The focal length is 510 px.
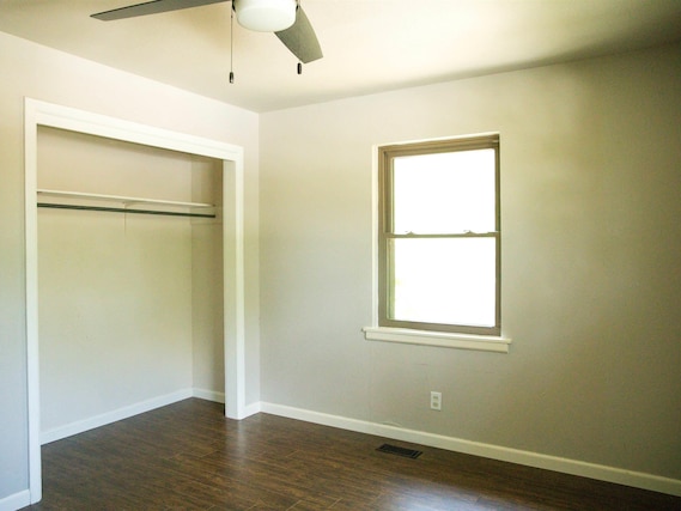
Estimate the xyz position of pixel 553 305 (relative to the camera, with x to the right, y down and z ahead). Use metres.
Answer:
(1.40, 0.33, 3.42)

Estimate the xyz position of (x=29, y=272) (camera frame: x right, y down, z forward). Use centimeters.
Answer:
(-179, 10, 291)

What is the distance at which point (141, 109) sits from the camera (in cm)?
359

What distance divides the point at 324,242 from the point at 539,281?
169 centimetres

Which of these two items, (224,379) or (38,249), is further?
(224,379)

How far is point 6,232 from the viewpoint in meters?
2.83

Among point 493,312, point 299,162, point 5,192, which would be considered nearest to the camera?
point 5,192

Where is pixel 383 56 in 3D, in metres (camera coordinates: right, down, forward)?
(0.27, -1.24, 3.23)

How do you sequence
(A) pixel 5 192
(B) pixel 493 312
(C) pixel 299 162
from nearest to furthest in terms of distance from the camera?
(A) pixel 5 192, (B) pixel 493 312, (C) pixel 299 162

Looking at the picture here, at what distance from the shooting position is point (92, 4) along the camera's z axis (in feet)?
8.12

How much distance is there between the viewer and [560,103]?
11.1ft

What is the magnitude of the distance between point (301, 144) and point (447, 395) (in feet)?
7.72

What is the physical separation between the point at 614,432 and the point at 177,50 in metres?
3.57

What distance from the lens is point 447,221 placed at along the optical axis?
3.86 m

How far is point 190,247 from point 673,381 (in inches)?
159

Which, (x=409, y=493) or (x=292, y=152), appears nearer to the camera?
(x=409, y=493)

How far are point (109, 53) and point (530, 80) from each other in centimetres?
272

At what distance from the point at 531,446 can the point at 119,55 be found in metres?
3.69

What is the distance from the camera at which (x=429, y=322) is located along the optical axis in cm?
394

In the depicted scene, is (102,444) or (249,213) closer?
(102,444)

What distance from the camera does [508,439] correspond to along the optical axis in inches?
141

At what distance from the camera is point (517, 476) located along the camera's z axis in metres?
3.32

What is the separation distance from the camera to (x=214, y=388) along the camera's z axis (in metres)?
4.94
